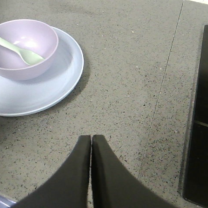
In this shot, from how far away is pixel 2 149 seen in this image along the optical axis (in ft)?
0.986

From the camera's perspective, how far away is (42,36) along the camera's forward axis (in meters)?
0.421

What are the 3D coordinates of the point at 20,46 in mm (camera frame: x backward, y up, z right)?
(-407, 112, -161)

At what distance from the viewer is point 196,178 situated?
11.75 inches

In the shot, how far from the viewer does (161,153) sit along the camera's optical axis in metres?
0.321

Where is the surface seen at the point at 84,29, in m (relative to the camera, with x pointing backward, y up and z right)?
(-0.478, 0.168, -0.043)

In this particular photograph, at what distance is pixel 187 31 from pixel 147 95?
0.771 ft

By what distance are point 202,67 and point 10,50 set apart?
14.65 inches

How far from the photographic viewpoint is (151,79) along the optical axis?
0.405m

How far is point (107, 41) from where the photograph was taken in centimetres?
46.1

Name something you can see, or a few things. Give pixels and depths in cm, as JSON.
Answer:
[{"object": "spoon", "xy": [0, 41], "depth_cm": 37.4}]

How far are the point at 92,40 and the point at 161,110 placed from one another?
20.9 centimetres

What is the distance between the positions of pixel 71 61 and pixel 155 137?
0.202 meters

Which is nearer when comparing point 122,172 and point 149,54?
point 122,172

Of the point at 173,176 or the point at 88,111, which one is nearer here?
the point at 173,176

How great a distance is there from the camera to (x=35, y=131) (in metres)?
0.321

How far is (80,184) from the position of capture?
0.071 meters

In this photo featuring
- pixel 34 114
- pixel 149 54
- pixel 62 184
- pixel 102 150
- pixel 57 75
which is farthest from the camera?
pixel 149 54
